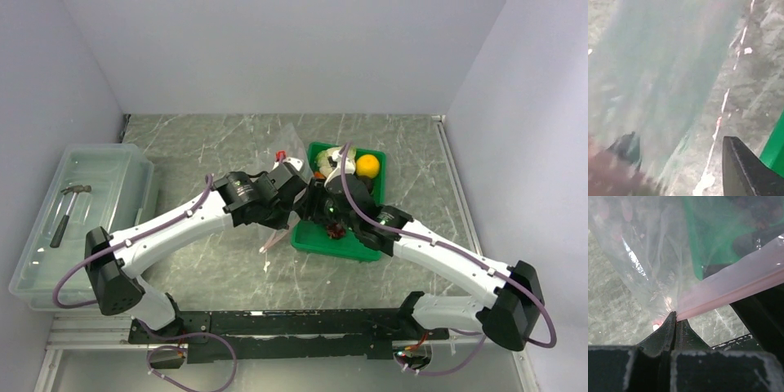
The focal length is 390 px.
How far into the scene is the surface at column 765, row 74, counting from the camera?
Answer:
That's 13.3 inches.
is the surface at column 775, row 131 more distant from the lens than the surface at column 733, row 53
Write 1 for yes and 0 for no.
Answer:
0
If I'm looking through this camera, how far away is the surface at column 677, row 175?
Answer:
Somewhere near 15.1 inches.
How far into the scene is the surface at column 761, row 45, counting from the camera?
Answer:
13.5 inches, roughly.
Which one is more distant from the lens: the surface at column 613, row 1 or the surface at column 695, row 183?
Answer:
That's the surface at column 613, row 1.
